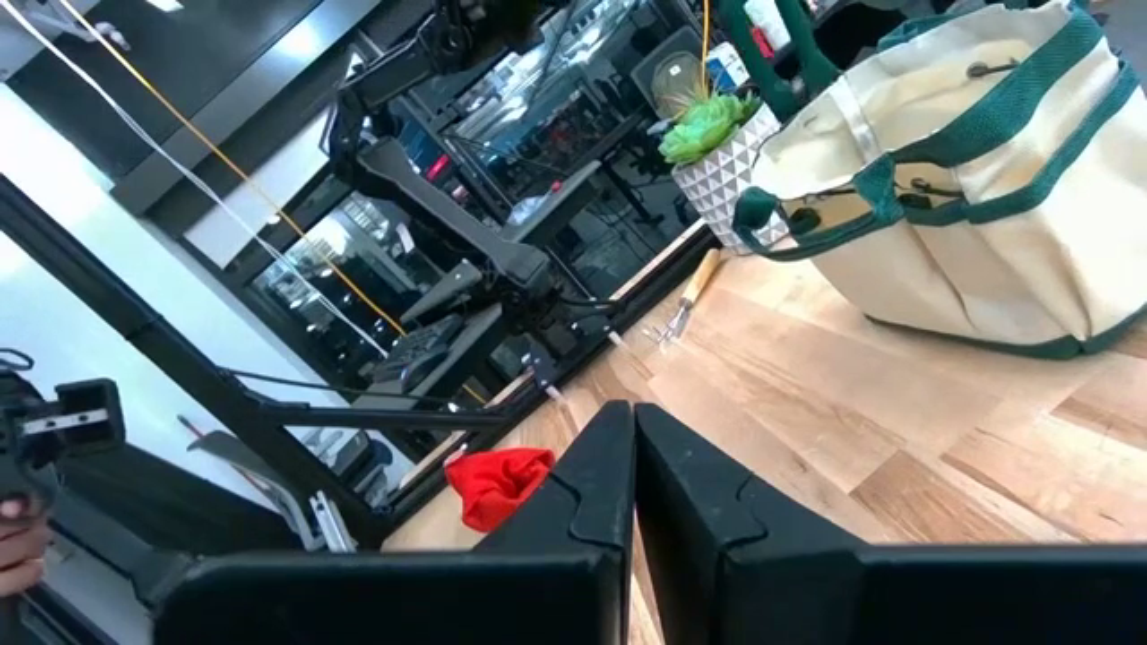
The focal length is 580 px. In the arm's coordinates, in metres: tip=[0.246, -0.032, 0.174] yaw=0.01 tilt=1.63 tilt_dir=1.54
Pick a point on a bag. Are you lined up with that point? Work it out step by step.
Bag: at (950, 178)
Going straight down, the gripper lands: below the image
Offset right in the image ≈ 0.146 m
Offset up in the image ≈ 0.179 m
Image right, in the arm's axes = (cos(yaw), sin(yaw)) = (cos(0.01), sin(0.01)) = (1.000, 0.010)
Image up, in the arm's axes = (-sin(yaw), cos(yaw)) = (-0.010, 1.000)
Move = offset right × image right + offset up × image up = 0.146 × (1.000, 0.010) + 0.179 × (-0.010, 1.000) = (0.144, 0.180) m
Goal = tip + move = (0.246, -0.032) + (0.144, 0.180) = (0.390, 0.148) m
Distance to move = √(0.144² + 0.180²) = 0.231 m
Lined up (within 0.02 m)? 0.231 ≥ 0.02, so no
